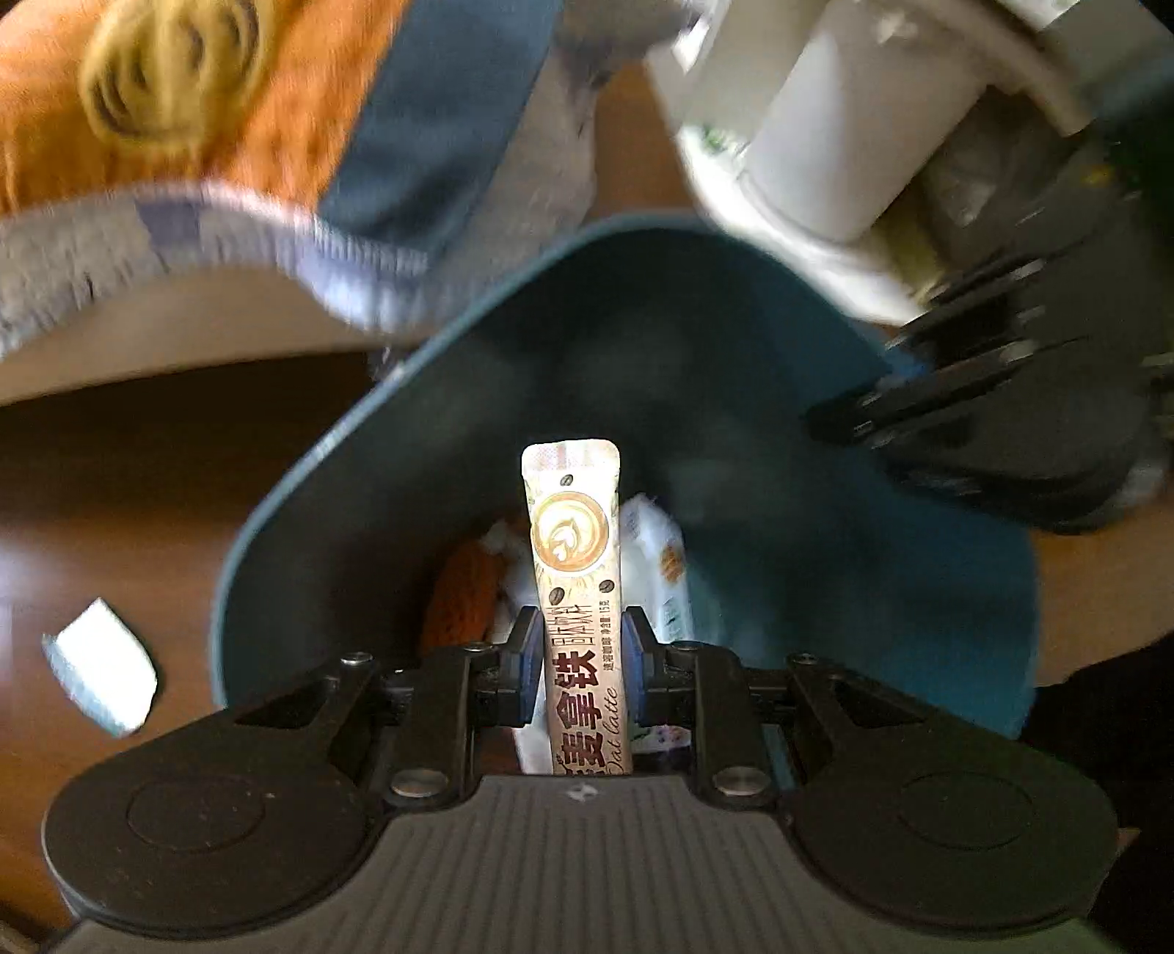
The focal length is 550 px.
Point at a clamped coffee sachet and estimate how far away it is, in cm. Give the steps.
Position in the image: (577, 580)
Endpoints: (540, 609), (622, 606)
Span in pixels = sqrt((622 - 540)**2 + (609 - 606)**2) = 82 px
Real span ~ 2.0 cm
Depth = focal length * real span / span in pixels = 550 * 2.0 / 82 = 13.4 cm
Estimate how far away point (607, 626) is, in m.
0.128
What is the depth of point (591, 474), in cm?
13.0
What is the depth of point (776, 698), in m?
0.090
